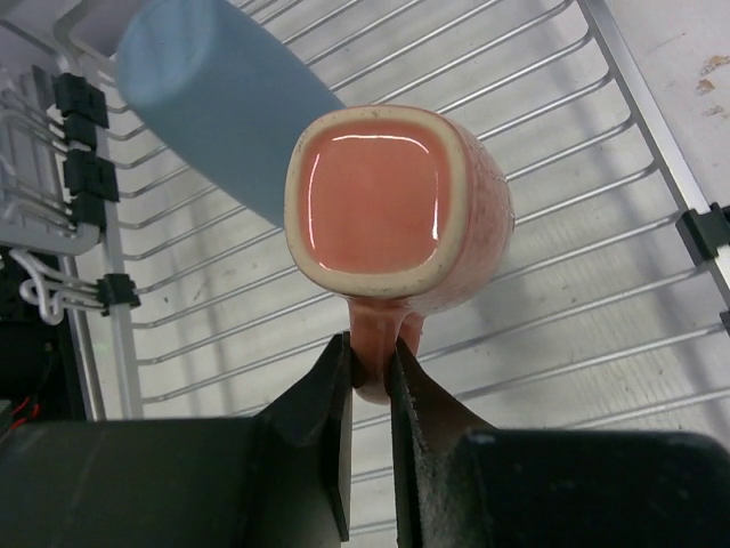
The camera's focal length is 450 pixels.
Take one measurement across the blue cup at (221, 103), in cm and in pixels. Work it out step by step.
Actual size: about 6.3 cm
Edges: (181, 156), (273, 36)
Size in pixels = sqrt((273 - 181)^2 + (156 - 36)^2) = 151 px
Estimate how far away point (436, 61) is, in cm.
29.1
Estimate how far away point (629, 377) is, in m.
0.225
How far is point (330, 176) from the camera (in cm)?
10.4
